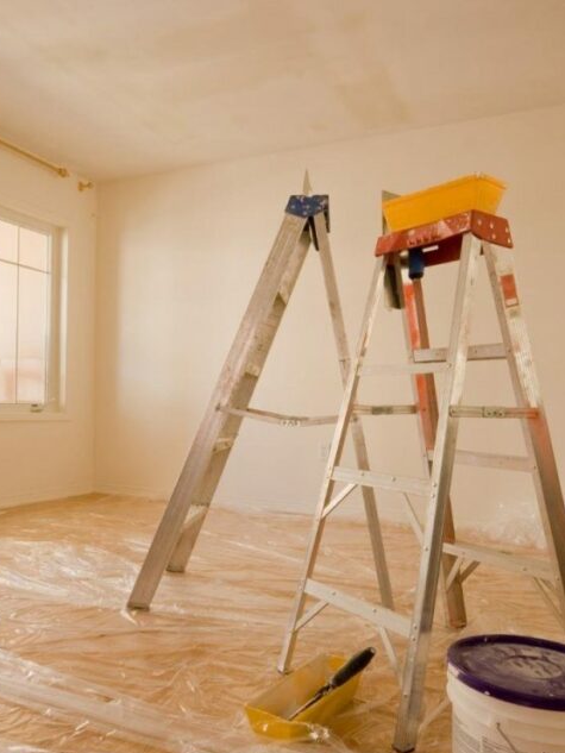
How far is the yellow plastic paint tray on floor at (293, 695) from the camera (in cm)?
128.9
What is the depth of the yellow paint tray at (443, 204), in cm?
143.0
